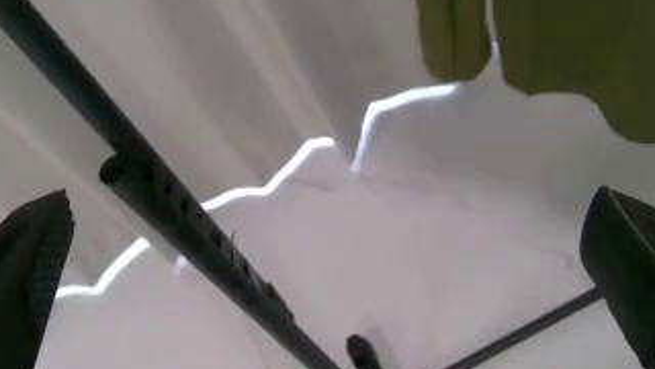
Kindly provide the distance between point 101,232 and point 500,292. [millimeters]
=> 772 millimeters
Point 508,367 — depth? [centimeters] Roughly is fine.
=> 101 centimeters
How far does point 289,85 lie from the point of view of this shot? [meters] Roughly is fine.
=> 1.23 meters
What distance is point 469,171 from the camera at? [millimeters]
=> 1246 millimeters
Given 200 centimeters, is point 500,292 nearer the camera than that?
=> Yes
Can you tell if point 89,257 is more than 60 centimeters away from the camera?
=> Yes
